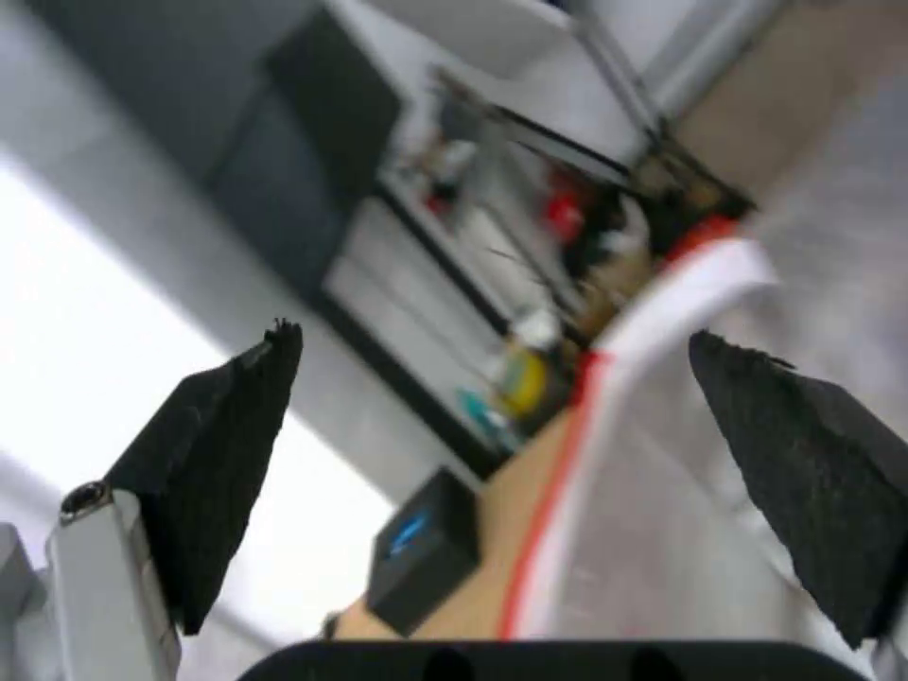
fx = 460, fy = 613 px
<question>Edge to edge, how wide is the black box in cm? Roughly is fine. Number only.</question>
<answer>16</answer>
